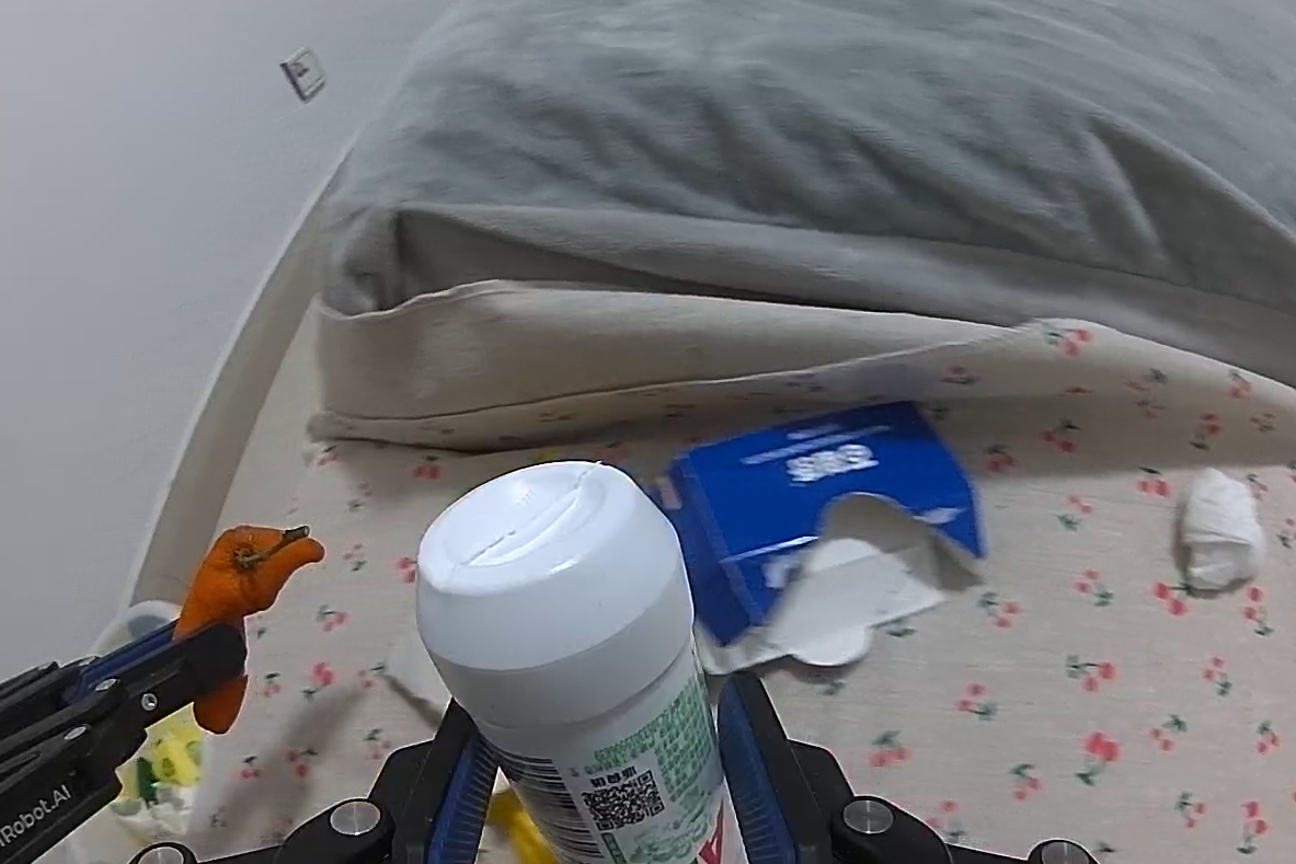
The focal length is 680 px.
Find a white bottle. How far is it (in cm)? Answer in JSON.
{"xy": [555, 601], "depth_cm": 8.0}
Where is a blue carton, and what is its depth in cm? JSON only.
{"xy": [750, 497], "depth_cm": 21.0}
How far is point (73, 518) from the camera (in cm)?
60.8
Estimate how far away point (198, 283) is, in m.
0.773
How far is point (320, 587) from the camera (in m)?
0.290
